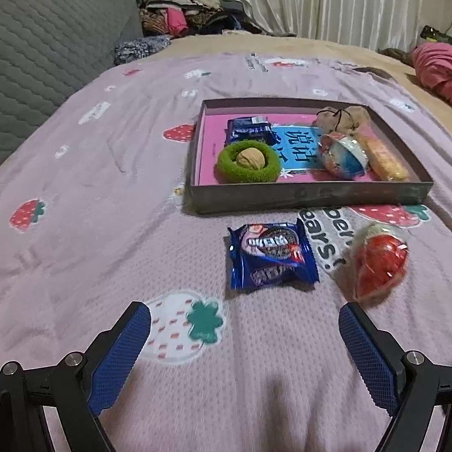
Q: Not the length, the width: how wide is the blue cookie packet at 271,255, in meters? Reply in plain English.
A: To fit around the blue cookie packet at 271,255, the fingers should spread 0.072 m.
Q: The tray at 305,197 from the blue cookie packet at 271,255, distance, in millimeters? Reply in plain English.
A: The estimated distance from the blue cookie packet at 271,255 to the tray at 305,197 is 99 mm.
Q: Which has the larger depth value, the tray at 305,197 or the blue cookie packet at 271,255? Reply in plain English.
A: Of the tray at 305,197 and the blue cookie packet at 271,255, the more remote from the camera is the tray.
